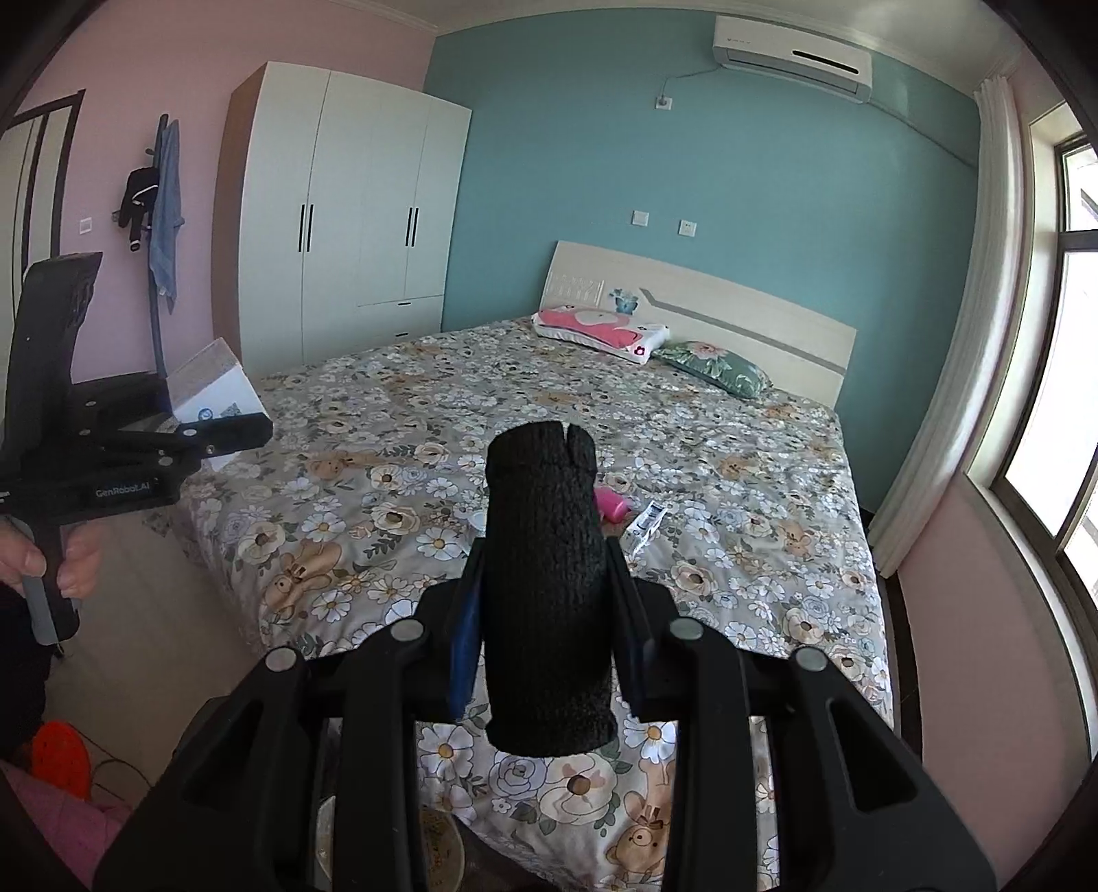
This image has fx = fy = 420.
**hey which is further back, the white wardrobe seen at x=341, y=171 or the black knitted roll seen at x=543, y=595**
The white wardrobe is the farther one.

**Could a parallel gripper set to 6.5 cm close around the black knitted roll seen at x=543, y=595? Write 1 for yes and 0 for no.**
1

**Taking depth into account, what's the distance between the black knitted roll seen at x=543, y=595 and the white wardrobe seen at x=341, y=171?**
Looks like 2.552 m.

